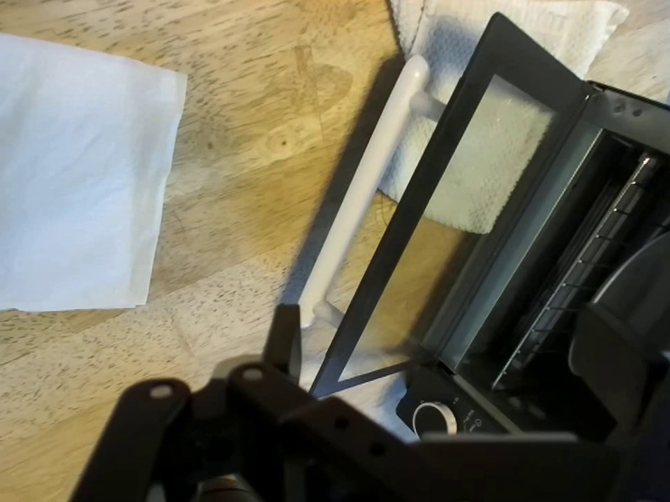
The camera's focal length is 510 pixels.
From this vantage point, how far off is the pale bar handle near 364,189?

33.2 centimetres

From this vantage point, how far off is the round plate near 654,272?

44.1 centimetres

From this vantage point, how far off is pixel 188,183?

30.1 centimetres

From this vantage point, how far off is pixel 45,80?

23.9 centimetres

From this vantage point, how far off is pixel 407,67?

30.7 centimetres

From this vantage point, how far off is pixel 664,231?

42.4 centimetres

